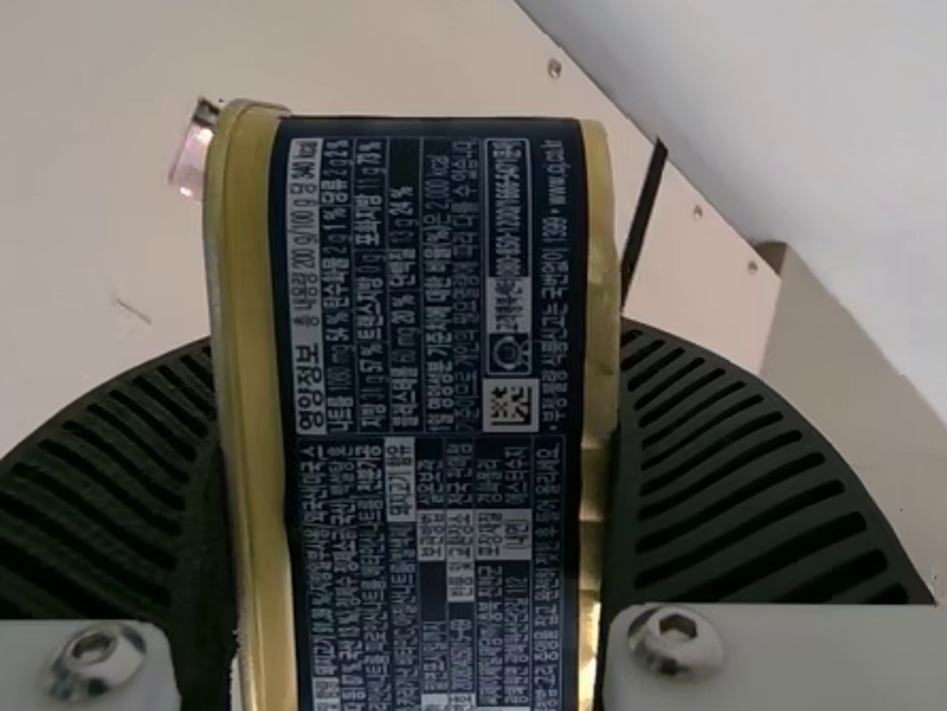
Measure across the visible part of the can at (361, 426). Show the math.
True size ≈ 4.8 cm
Endpoints: (222, 437), (616, 407)
Apparent size = √((616 - 222)² + (437 - 407)²) = 395 px
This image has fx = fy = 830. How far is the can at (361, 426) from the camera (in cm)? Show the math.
Distance from the camera = focal length · true size / apparent size = 830 · 4.8 / 395 = 10.1 cm
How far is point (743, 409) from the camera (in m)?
0.107
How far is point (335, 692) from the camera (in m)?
0.107
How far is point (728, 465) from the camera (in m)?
0.097
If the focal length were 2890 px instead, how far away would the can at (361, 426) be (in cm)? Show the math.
Distance from the camera = focal length · true size / apparent size = 2890 · 4.8 / 395 = 35.1 cm
